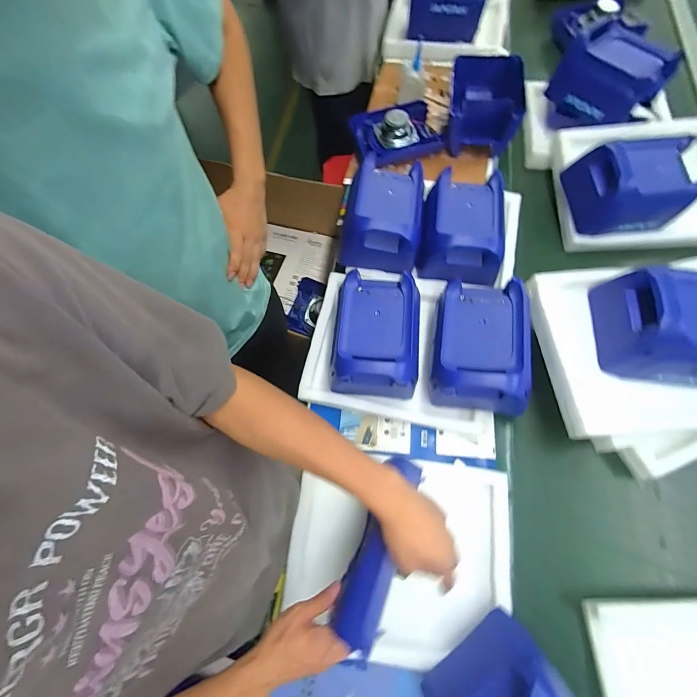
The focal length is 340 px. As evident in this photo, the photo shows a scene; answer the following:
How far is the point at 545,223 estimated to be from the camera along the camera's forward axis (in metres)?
0.876

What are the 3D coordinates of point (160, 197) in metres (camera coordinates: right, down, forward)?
(-0.225, -0.181, 0.406)

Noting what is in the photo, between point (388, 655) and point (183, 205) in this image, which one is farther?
point (388, 655)

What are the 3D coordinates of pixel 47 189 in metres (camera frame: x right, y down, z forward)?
(-0.286, -0.152, 0.322)

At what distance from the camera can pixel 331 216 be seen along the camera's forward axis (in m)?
1.083

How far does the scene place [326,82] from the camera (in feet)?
3.599

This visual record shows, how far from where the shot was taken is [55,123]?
0.994ft

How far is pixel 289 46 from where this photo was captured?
111.7 cm

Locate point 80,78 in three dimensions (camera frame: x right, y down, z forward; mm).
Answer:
(-243, -245, 308)

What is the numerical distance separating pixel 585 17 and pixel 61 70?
153.6cm

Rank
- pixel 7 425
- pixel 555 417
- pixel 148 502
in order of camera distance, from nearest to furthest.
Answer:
pixel 7 425 < pixel 148 502 < pixel 555 417

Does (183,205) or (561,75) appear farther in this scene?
(561,75)

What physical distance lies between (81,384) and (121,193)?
26.1 cm

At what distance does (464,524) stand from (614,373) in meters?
0.357

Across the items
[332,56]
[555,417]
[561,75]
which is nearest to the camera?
[555,417]

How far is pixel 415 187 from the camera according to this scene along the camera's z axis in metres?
0.719

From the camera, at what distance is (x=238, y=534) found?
1.245ft

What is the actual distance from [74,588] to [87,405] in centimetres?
11.8

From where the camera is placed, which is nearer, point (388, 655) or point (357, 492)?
point (357, 492)

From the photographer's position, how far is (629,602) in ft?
1.779

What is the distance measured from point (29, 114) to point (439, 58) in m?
1.168

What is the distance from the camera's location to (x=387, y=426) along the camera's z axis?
66.3cm
